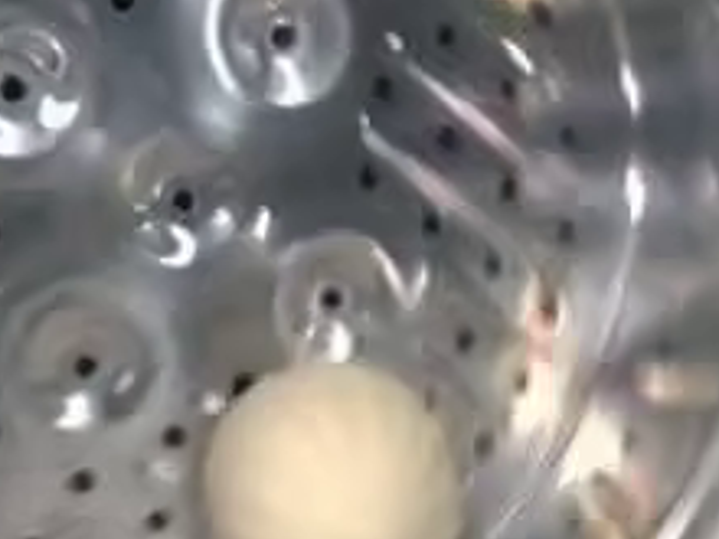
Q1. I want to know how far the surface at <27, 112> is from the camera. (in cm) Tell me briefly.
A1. The surface at <27, 112> has a depth from the camera of 26.7 cm.

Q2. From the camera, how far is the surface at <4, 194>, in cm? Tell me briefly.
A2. The surface at <4, 194> is at a depth of 26.7 cm.

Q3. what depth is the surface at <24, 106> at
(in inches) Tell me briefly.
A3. In camera coordinates, the surface at <24, 106> has a depth of 10.5 in.

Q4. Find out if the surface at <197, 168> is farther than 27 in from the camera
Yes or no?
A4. no

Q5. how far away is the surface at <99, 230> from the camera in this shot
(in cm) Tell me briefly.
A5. The distance between the lens and the surface at <99, 230> is 27.5 cm.

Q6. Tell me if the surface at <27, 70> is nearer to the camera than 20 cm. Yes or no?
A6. no

